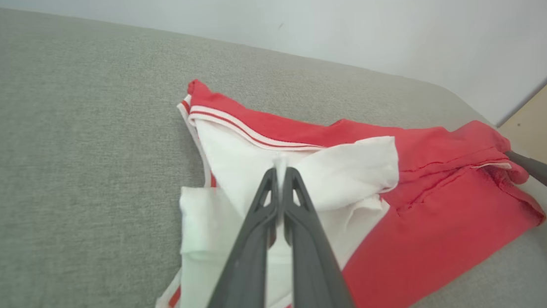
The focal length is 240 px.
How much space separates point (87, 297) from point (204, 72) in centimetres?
22.2

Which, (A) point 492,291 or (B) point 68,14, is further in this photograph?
(B) point 68,14

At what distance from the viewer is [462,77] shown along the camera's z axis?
827mm

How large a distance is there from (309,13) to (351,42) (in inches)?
5.63

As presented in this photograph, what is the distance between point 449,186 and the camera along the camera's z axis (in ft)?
0.81

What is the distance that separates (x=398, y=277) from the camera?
0.16 metres

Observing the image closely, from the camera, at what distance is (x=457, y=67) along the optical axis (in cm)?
78.7

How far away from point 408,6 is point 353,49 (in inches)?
6.33

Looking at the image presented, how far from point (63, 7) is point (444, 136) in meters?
0.62

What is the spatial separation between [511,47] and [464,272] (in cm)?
102.5

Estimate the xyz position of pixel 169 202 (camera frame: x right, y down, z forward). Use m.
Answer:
(-0.066, 0.030, 0.149)

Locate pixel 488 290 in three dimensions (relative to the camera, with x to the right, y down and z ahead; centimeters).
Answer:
(18.3, 11.6, 18.3)

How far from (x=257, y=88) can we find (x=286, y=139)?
0.312 ft

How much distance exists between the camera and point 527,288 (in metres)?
0.20

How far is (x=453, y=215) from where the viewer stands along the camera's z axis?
223 mm

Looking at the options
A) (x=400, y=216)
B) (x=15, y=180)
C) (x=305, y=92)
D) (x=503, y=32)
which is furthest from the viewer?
(x=503, y=32)

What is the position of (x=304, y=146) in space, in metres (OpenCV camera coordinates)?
(0.027, -0.006, 0.206)

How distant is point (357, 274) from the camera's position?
0.16 m

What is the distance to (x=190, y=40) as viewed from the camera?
320 millimetres

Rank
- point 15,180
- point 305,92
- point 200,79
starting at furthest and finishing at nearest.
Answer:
1. point 305,92
2. point 200,79
3. point 15,180

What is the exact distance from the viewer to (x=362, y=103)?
33.2 centimetres

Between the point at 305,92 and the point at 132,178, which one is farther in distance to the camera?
the point at 305,92

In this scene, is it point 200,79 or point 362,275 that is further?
point 200,79
